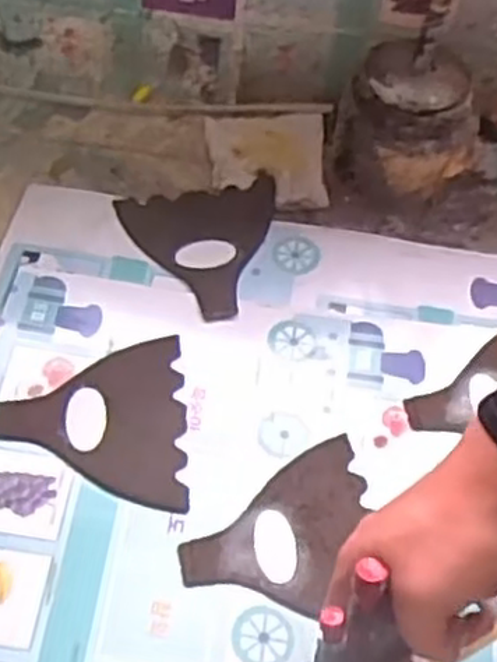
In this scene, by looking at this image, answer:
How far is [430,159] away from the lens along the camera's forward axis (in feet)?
2.35

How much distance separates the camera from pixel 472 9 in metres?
0.74

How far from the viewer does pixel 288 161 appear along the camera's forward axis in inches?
31.15

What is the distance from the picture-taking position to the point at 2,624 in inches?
22.23

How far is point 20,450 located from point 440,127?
0.40m

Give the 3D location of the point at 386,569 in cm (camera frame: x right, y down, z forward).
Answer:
(6.3, 10.9, 41.9)

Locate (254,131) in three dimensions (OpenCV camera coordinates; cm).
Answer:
(0.6, -18.0, 80.7)

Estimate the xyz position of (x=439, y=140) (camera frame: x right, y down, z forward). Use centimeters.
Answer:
(15.1, -15.1, 70.8)

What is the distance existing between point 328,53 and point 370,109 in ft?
0.37

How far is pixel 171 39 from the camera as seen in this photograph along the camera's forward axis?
79.5 cm

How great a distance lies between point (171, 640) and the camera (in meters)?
0.57

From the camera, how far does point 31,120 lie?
808mm

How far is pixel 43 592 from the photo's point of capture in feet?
1.90

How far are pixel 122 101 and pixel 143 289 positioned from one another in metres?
0.21

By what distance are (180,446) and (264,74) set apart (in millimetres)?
357

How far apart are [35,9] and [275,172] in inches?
9.99

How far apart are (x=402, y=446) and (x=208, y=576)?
6.75 inches

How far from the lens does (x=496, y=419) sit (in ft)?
1.36
